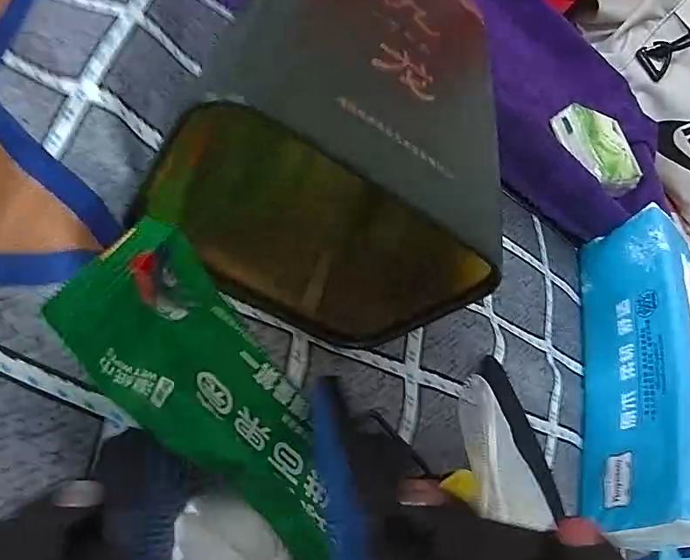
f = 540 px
**Question:** is the spot at pixel column 3, row 210 nearer to camera compared to the spot at pixel column 497, row 355
**Answer:** yes

**Question:** is the spot at pixel column 513, row 252 nearer to camera compared to the spot at pixel column 25, row 83
**Answer:** no

**Question:** is the spot at pixel column 358, row 541 nearer to camera compared to the spot at pixel column 450, row 466
**Answer:** yes

**Question:** how far away is the spot at pixel column 38, row 55 from the camera in this shot
I need it in inches.
**Answer:** It's roughly 5.1in from the lens.

**Question:** distance the spot at pixel column 450, row 466 and the spot at pixel column 25, row 83
I need it in inches.
**Answer:** The distance is about 6.9in.

